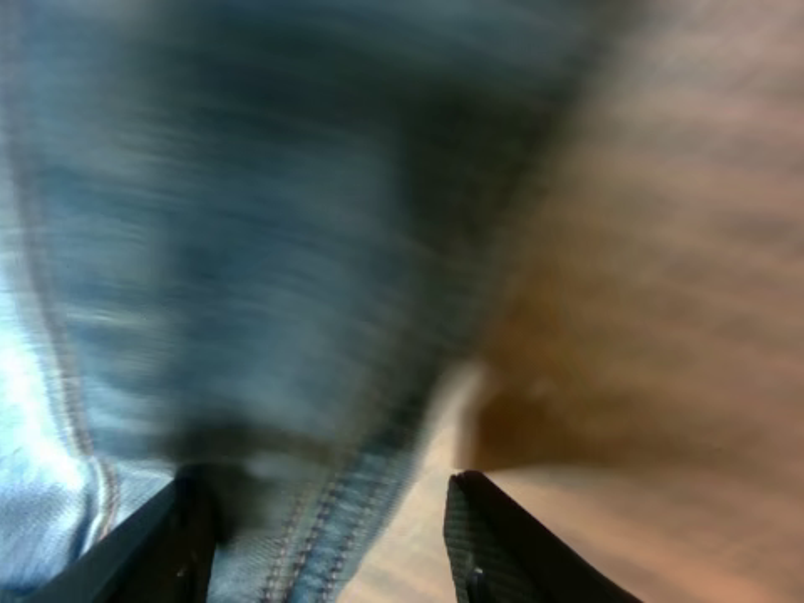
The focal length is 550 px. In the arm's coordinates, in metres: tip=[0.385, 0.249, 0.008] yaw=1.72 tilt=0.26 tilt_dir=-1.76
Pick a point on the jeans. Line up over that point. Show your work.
Jeans: at (154, 201)
Spot straight below the gripper: (348, 447)
Gap right in the picture ≈ -0.038 m
Gap up in the picture ≈ 0.048 m
Picture right, in the arm's axes = (cos(yaw), sin(yaw)) = (cos(1.72), sin(1.72)) = (-0.149, 0.989)
Picture up, in the arm's axes = (-sin(yaw), cos(yaw)) = (-0.989, -0.149)
Move = gap right · picture right + gap up · picture up = -0.038 · (-0.149, 0.989) + 0.048 · (-0.989, -0.149) = (-0.042, -0.045) m
Goal = tip + move = (0.385, 0.249) + (-0.042, -0.045) = (0.343, 0.204) m
Length of the move = √((-0.042)² + (-0.045)²) = 0.062 m
Lined up already (within 0.02 m)? 0.062 ≥ 0.02, so no
